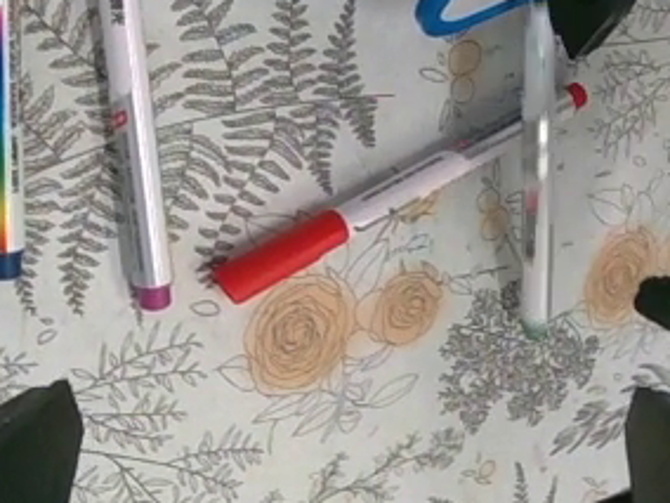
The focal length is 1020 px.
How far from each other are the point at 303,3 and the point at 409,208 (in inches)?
3.06

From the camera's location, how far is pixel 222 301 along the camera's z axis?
0.29 m

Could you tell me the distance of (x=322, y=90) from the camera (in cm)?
29.0

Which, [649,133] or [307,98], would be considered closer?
[307,98]

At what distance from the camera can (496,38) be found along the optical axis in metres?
0.32

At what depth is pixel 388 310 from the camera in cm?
33.2

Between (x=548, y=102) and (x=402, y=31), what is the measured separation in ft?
0.19

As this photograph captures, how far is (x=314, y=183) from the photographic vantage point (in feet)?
0.98

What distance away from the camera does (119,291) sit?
27.5cm

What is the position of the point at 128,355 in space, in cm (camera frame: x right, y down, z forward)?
(-5.7, 2.9, 28.3)

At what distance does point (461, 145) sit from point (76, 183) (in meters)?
0.12

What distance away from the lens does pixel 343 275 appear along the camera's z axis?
31.7cm

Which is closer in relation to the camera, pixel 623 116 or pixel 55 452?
pixel 55 452

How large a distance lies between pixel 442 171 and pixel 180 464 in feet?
0.39

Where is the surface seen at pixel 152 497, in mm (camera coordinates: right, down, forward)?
(-55, 74, 304)

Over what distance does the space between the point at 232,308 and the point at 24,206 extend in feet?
0.23

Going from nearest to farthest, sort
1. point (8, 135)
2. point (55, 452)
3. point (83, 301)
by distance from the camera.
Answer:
1. point (55, 452)
2. point (8, 135)
3. point (83, 301)

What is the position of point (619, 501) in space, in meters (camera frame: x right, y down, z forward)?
(0.129, 0.114, 0.454)

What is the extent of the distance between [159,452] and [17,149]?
10.5cm

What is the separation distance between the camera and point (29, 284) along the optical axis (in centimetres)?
26.0

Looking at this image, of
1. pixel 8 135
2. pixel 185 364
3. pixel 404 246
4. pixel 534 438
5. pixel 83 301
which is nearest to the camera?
pixel 8 135

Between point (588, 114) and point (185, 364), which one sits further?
point (588, 114)

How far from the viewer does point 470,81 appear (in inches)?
12.58
